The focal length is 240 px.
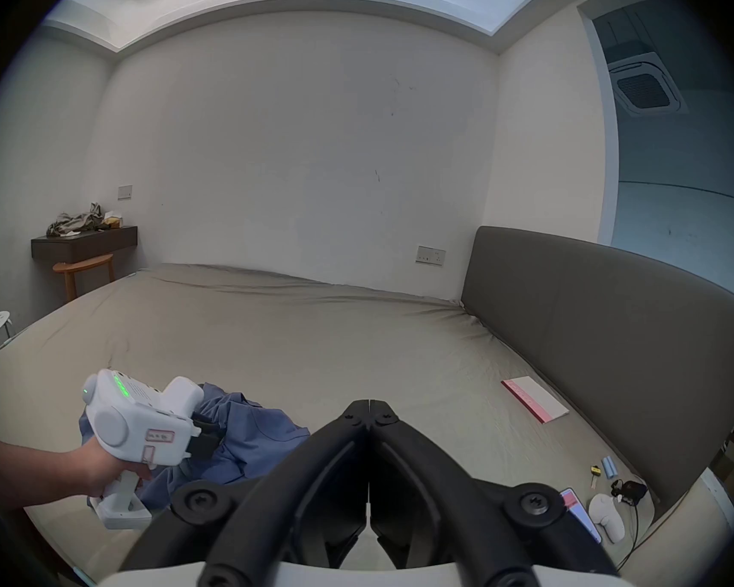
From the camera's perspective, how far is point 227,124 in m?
1.057

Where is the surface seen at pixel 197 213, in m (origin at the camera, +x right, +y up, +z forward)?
(-1.030, 0.494, 1.200)

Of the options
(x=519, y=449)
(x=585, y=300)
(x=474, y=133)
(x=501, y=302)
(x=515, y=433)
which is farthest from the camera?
(x=474, y=133)

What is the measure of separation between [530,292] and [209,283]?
145.6 cm

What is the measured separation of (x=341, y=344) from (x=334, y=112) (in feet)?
4.044

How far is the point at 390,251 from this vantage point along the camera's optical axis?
54.12 inches

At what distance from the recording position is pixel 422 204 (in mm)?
1309

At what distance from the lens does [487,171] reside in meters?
1.266

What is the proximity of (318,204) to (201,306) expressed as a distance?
2.621ft

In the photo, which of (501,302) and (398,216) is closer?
(501,302)

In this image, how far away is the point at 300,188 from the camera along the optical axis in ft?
4.037

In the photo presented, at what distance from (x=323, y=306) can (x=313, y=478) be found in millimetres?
995

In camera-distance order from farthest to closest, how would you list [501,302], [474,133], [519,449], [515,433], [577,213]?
[474,133] > [501,302] > [577,213] > [515,433] > [519,449]

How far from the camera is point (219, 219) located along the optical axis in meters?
1.231

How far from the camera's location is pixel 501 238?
1.072 m

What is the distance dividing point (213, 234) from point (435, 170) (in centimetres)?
136.3

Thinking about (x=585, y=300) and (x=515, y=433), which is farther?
(x=585, y=300)

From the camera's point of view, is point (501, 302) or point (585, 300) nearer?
point (585, 300)

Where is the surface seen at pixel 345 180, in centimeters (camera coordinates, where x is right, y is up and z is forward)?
(-12.1, 62.0, 123.7)

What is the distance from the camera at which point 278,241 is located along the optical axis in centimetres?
130.5

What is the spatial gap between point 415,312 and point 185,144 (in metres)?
1.723

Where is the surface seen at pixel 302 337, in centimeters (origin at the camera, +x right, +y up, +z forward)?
(-20.9, -14.1, 75.9)

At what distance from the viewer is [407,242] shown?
1.367 metres
